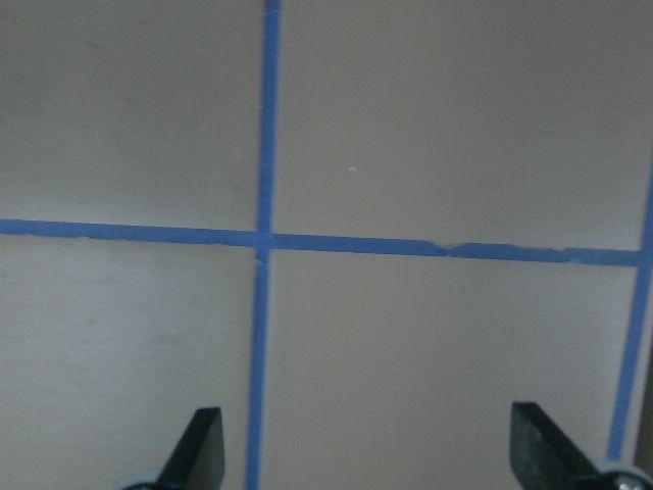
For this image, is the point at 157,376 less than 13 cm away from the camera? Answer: no
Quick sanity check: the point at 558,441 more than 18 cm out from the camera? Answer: no
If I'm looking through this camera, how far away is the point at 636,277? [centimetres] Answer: 29.6 cm
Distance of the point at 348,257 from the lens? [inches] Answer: 11.8 in
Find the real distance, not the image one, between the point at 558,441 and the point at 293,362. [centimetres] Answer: 21.1 cm
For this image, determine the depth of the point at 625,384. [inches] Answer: 12.1 in
